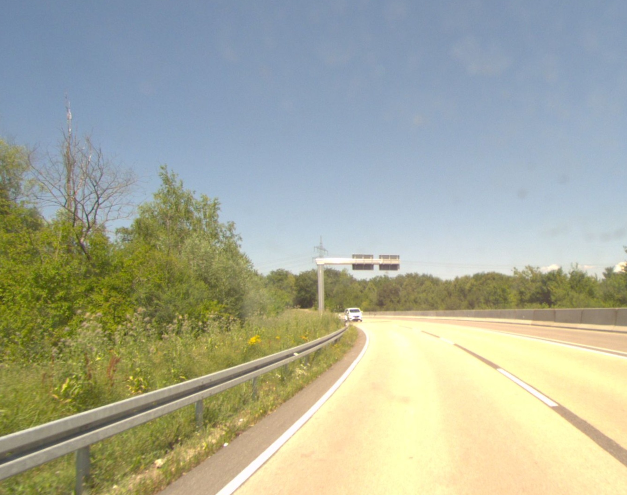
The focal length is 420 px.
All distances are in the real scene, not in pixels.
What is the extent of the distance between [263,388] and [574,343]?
37.5 ft

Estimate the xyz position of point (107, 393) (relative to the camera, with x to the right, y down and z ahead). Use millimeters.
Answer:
(-2865, 2179, 6984)

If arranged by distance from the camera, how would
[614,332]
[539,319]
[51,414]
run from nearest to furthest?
[51,414]
[614,332]
[539,319]

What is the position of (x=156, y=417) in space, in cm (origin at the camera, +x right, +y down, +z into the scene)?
(-192, 221, 593)

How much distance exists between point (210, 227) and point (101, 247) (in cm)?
1158

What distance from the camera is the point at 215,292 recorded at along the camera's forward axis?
25838mm

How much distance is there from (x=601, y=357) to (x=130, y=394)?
11242mm

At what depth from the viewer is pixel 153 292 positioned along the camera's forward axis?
22298 mm

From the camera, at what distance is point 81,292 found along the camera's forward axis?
1831cm

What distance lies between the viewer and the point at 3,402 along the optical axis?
6.60 metres

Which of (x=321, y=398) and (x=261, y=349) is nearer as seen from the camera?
(x=321, y=398)

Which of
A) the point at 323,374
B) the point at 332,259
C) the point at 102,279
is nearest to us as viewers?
the point at 323,374

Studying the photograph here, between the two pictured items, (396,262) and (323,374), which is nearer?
(323,374)

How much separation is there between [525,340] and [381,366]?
8.50 metres

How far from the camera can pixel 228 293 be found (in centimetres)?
2586

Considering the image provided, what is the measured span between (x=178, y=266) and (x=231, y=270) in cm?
274

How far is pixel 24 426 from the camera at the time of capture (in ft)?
19.2

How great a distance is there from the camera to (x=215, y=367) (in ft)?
35.8

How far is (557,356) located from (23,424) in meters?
11.6

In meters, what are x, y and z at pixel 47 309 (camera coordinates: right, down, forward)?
(-8.18, 2.21, 16.50)

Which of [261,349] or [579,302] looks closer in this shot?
[261,349]

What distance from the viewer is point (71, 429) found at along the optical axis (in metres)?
6.19

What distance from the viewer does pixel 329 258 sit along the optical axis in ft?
175
